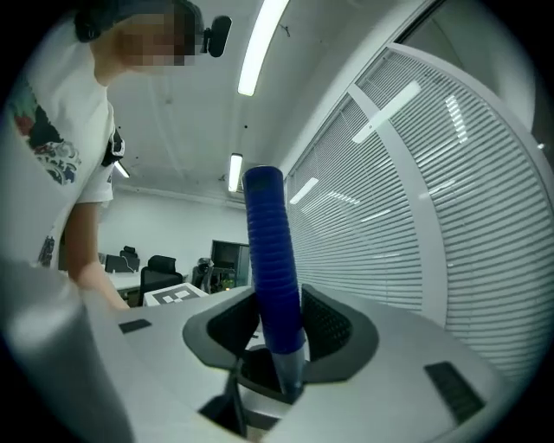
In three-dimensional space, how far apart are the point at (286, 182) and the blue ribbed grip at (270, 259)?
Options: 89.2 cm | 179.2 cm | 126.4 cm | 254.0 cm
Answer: 179.2 cm
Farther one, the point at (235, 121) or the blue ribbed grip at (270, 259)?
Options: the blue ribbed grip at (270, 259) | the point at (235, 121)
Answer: the point at (235, 121)
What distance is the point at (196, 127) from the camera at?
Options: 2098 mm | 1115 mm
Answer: 2098 mm
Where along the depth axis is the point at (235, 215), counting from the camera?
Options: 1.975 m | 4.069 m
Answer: 4.069 m
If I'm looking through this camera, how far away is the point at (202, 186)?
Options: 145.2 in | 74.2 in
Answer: 145.2 in
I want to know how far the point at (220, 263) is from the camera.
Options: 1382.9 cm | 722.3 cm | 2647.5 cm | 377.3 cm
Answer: 377.3 cm
